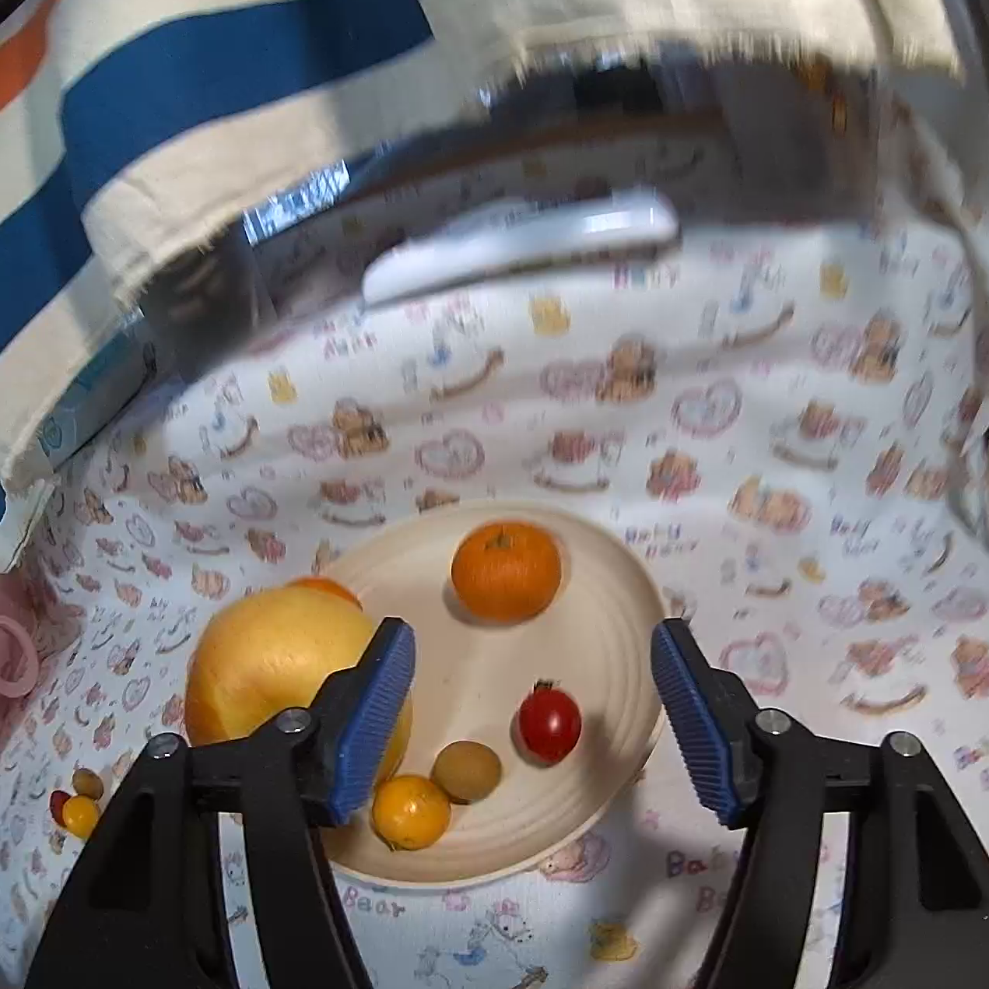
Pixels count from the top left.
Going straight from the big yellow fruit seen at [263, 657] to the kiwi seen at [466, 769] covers 78 millimeters.
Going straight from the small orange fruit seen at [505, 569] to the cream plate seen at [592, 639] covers 48 millimeters.
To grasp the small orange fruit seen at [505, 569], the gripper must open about 49 millimeters.
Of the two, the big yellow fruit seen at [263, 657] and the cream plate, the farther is the cream plate.
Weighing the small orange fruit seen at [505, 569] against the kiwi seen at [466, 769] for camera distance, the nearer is the kiwi.
